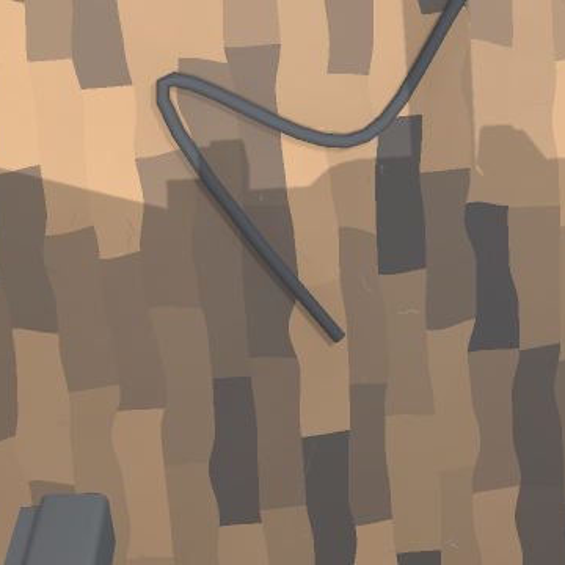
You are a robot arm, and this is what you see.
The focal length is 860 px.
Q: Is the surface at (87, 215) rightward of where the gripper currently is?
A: no
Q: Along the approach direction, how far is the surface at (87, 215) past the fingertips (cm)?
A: The surface at (87, 215): 24.2 cm.
